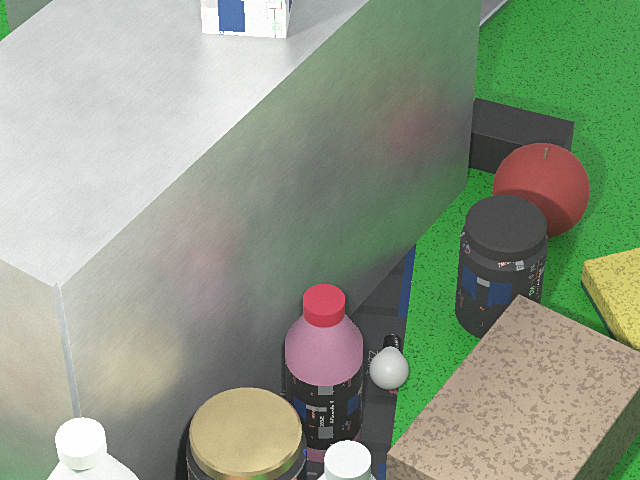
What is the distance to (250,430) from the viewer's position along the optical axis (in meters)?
1.18

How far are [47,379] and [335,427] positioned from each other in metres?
0.27

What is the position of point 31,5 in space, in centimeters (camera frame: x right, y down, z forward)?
(-24.5, -19.9, 145.8)

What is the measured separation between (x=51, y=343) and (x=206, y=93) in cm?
19.8

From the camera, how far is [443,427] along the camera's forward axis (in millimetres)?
1229

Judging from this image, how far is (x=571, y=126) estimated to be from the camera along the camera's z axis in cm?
150.2

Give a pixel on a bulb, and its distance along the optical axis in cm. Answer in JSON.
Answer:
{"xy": [389, 365], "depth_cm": 133.0}

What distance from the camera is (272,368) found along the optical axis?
1.31 metres

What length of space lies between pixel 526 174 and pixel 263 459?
38.8cm

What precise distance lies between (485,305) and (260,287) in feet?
0.68

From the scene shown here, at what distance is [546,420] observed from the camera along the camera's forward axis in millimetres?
1233

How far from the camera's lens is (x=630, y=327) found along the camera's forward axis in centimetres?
135.8

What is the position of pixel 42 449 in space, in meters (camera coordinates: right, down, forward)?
(-0.185, 0.140, 1.146)

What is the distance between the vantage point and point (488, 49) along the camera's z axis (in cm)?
164.5

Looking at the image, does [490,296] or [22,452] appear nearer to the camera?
[22,452]

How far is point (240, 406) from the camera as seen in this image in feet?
3.92

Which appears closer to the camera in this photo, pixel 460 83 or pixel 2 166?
pixel 2 166

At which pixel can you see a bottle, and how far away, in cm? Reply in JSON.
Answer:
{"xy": [325, 371], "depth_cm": 122.6}
